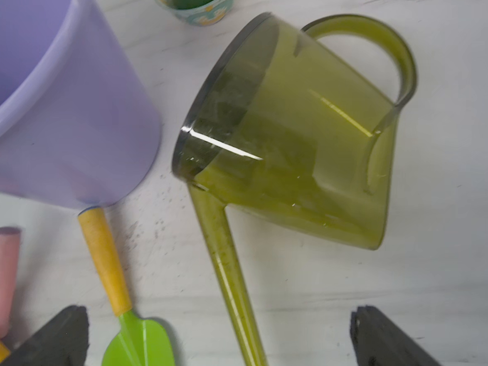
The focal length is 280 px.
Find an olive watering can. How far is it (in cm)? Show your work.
Location: (286, 141)
Edge pixels: (188, 186), (384, 228)
Size in the image = √((384 − 188)² + (228 − 186)²) = 200 px
True size ≈ 14.8 cm
Distance from the camera = focal length × true size / size in the image = 280 × 14.8 / 200 = 20.7 cm
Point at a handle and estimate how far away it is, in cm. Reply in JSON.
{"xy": [92, 219], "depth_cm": 28.2}
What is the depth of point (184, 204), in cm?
30.3
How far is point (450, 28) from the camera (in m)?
0.306
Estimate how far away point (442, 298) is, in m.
0.223
